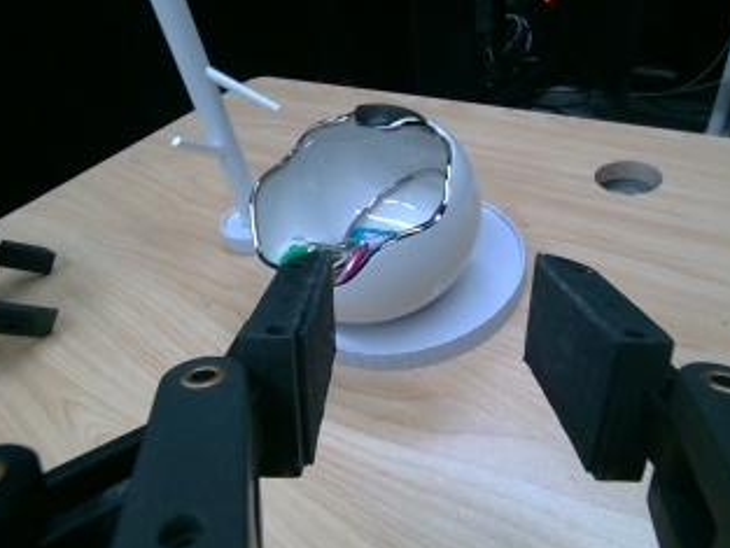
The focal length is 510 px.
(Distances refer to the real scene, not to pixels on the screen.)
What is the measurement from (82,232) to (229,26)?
982 mm

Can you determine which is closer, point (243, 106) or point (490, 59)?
point (243, 106)

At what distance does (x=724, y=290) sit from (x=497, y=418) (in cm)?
16.4

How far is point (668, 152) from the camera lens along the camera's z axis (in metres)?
0.407

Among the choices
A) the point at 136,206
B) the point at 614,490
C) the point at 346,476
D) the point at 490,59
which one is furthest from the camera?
the point at 490,59

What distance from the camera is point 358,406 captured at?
286 millimetres

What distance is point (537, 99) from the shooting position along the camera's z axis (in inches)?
73.38

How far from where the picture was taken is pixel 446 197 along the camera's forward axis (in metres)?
0.252

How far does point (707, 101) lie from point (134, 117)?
1.755 meters

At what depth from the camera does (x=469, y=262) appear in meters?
0.335

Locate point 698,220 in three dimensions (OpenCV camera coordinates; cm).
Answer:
(23.3, -3.7, 34.1)

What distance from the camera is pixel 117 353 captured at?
0.361 metres

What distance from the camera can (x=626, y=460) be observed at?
0.077 metres

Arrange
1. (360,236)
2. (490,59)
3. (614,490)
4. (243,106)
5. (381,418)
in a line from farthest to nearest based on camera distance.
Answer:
1. (490,59)
2. (243,106)
3. (360,236)
4. (381,418)
5. (614,490)

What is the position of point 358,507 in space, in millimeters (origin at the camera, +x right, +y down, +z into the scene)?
(-3, 112, 244)

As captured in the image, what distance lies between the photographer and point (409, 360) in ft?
0.962

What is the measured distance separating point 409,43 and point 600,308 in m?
1.540

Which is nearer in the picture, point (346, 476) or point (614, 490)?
point (614, 490)

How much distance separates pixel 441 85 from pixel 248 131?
3.665ft

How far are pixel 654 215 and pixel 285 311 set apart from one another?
1.160 ft

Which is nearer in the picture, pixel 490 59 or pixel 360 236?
pixel 360 236

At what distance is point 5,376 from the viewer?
1.205ft

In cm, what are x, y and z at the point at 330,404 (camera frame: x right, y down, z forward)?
(-2.0, 7.5, 29.1)
